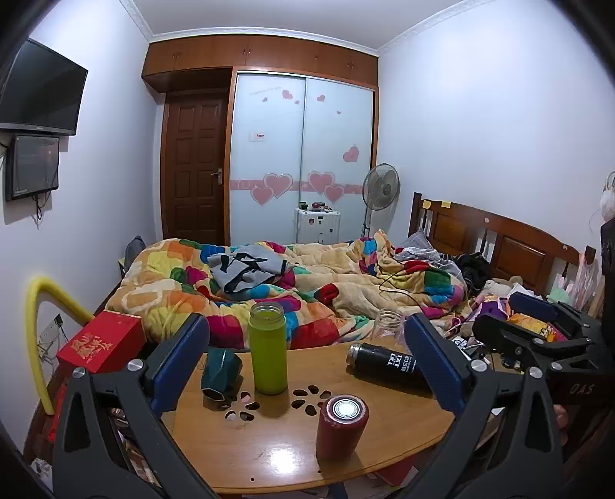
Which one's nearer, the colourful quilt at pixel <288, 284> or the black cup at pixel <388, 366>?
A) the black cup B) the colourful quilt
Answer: A)
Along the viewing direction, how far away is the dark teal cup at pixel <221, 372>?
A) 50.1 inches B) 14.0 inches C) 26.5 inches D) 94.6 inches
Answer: B)
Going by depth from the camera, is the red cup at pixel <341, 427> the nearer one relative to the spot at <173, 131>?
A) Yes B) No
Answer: A)
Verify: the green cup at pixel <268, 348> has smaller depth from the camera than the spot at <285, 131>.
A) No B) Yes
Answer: B)
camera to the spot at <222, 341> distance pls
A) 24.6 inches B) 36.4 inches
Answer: A)
